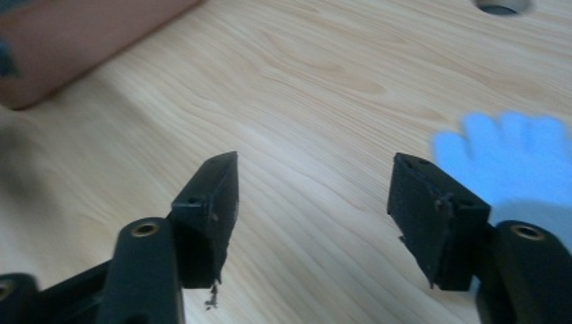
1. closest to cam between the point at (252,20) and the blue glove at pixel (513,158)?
The blue glove at pixel (513,158), it seems.
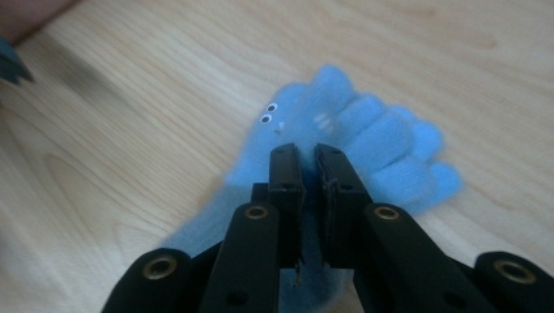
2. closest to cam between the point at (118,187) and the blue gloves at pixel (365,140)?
The blue gloves at pixel (365,140), it seems.
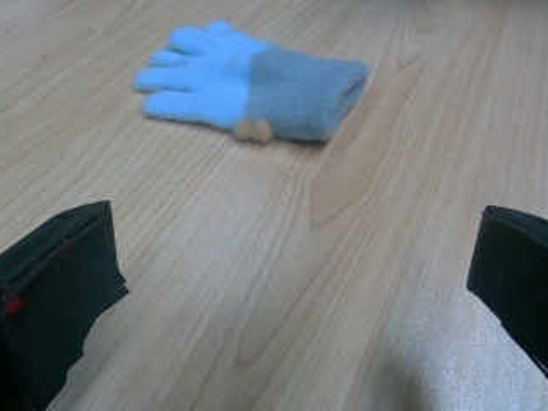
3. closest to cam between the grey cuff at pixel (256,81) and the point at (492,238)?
The point at (492,238), it seems.
